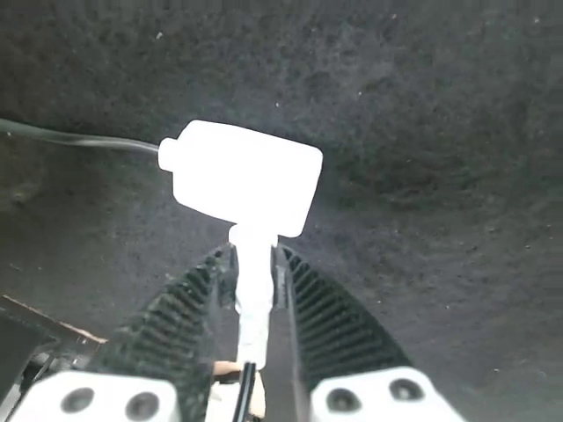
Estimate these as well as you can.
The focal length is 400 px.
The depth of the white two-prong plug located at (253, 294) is 4.8 inches.
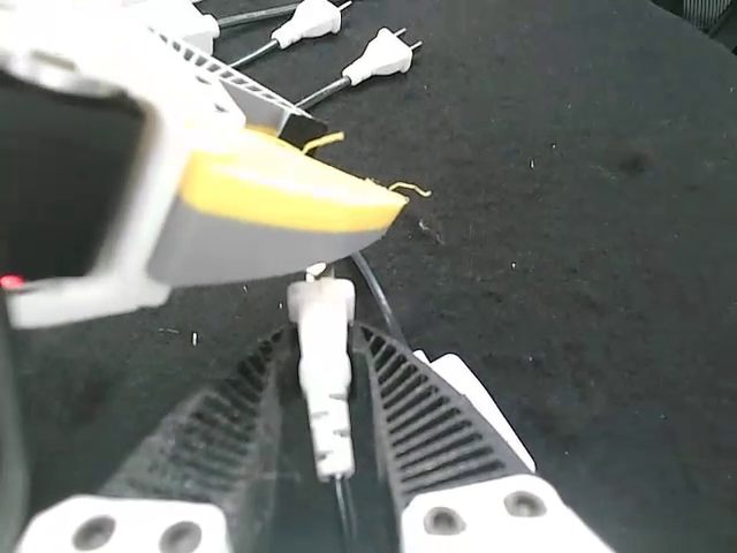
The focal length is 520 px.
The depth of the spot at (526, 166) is 10.6 inches.
